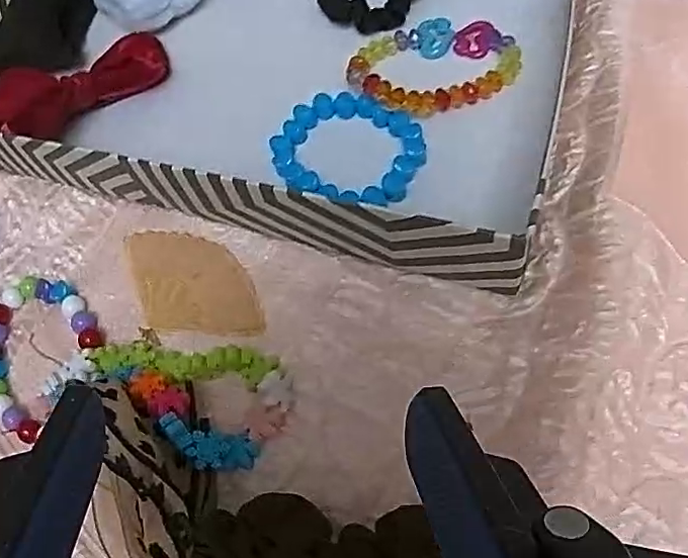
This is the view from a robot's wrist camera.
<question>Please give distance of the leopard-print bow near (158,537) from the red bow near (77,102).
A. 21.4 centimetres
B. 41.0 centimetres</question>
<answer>A</answer>
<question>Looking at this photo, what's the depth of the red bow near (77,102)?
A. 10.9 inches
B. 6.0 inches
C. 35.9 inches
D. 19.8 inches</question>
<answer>A</answer>
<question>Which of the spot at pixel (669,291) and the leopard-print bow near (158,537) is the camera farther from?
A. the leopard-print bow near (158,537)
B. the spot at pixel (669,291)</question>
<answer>B</answer>
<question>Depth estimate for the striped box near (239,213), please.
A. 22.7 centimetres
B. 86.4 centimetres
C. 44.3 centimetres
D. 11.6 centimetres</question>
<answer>A</answer>
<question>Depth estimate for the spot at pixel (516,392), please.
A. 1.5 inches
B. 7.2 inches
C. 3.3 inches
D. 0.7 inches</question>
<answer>B</answer>
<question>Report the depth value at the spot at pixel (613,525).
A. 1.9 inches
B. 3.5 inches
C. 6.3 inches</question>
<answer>C</answer>
